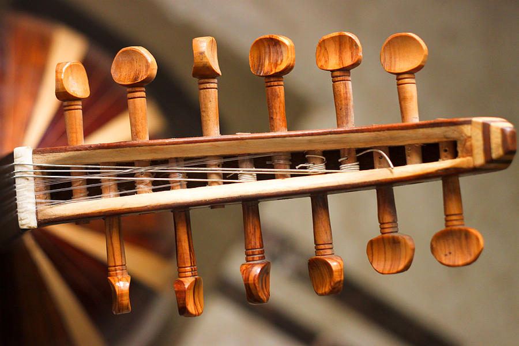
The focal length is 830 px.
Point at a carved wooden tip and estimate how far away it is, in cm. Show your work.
Pixel: (457, 245)
Opposite edges: (431, 248), (484, 243)
Size in pixels = sqrt((484 - 431)^2 + (248 - 243)^2) = 53 px
Physical size ≈ 2.4 cm
Depth = focal length * physical size / size in pixels = 830 * 2.4 / 53 = 37.6 cm
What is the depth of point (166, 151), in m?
0.387
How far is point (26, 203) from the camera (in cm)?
39.4
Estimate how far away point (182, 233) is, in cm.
40.0
